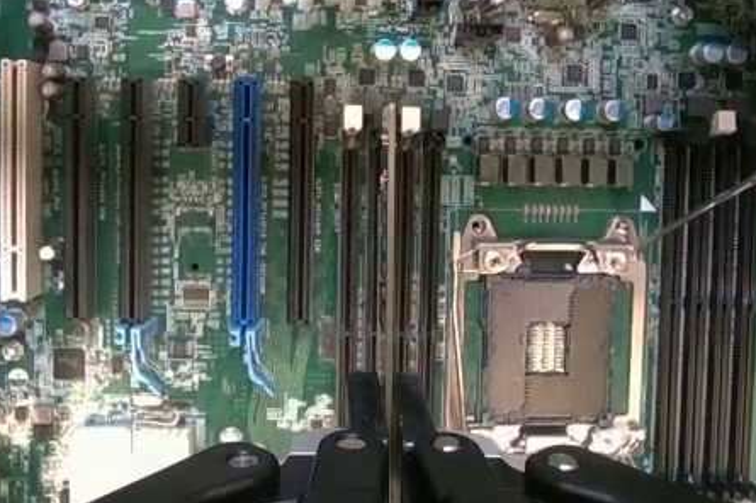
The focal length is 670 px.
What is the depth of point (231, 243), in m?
0.244
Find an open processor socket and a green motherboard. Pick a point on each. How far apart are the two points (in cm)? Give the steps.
Open processor socket: pixel (551, 337), depth ≈ 25.6 cm
Green motherboard: pixel (184, 29), depth ≈ 25.0 cm
Difference across the image ≈ 18.2 cm
Depth difference = 25.6 - 25.0 = 0.6 cm
Straight-line distance = √(difference across the image² + depth difference²) = √(18.2² + 0.6²) = 18.2 cm
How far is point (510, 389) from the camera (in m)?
0.256
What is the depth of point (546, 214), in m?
0.256
